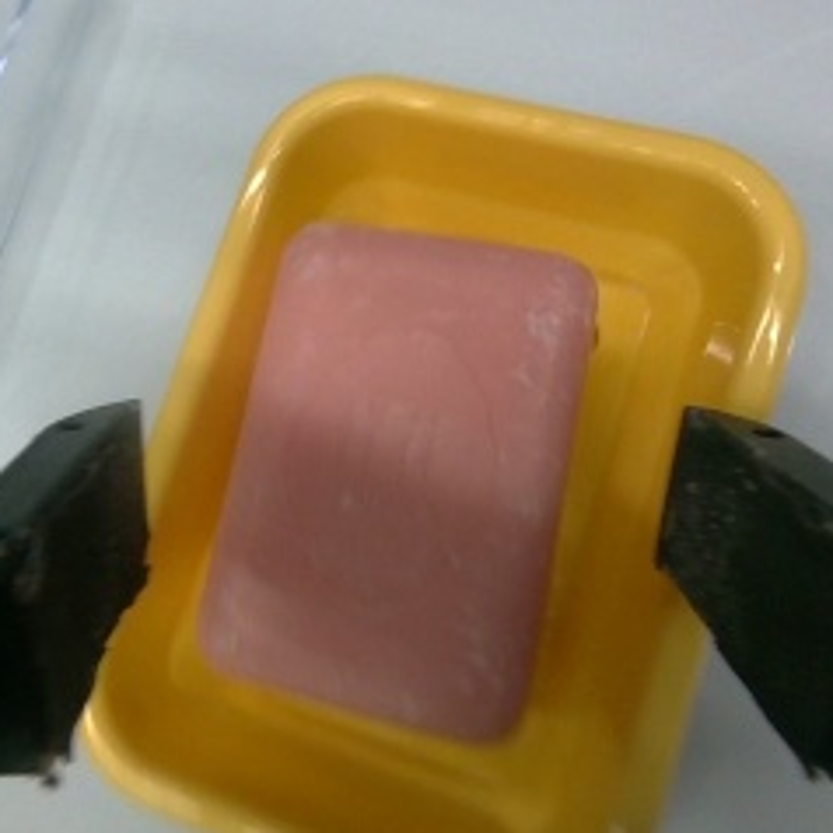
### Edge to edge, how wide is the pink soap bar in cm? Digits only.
5.0

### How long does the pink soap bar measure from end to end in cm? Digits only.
7.4

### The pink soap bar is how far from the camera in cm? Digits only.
11.3

